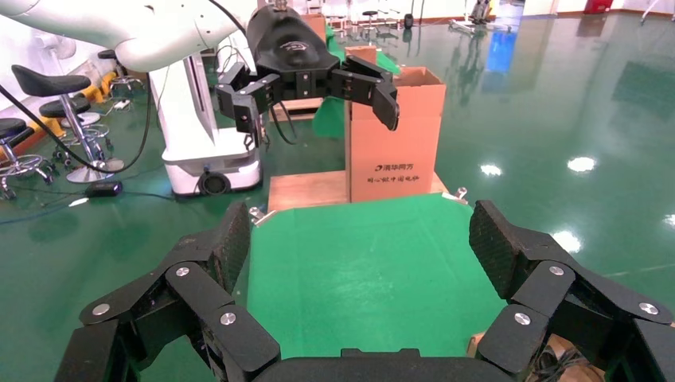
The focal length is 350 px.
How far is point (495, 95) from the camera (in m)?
3.542
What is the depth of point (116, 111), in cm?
383.6
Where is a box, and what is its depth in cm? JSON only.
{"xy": [390, 157], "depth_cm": 161.8}
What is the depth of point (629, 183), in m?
2.245
